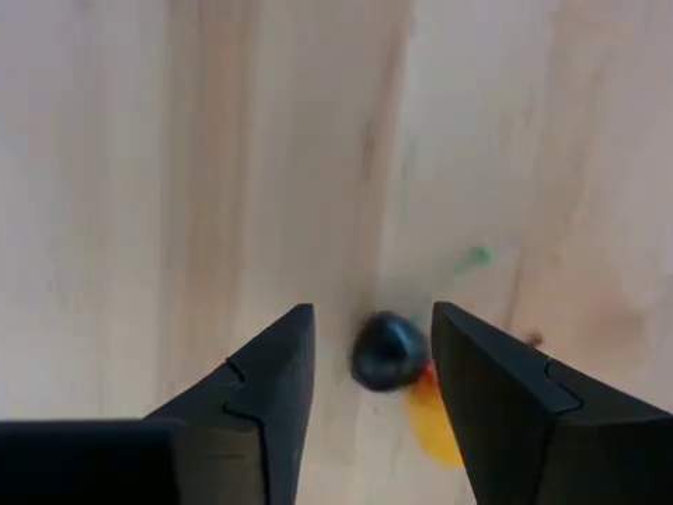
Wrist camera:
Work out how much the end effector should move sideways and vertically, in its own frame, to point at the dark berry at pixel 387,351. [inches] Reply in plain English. The sideways and vertical offset from the gripper's axis to the dark berry at pixel 387,351 is 0.2 in to the right and 0.9 in down.
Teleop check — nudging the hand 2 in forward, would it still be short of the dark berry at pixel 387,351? no
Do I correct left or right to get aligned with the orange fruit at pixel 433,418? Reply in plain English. Right, that's it.
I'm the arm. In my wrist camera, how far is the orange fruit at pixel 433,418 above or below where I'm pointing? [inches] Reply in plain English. You need 2.0 in down.
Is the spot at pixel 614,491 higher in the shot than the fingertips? No.
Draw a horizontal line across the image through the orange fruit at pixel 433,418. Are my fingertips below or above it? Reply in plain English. In the image, the fingertips are above the orange fruit at pixel 433,418.
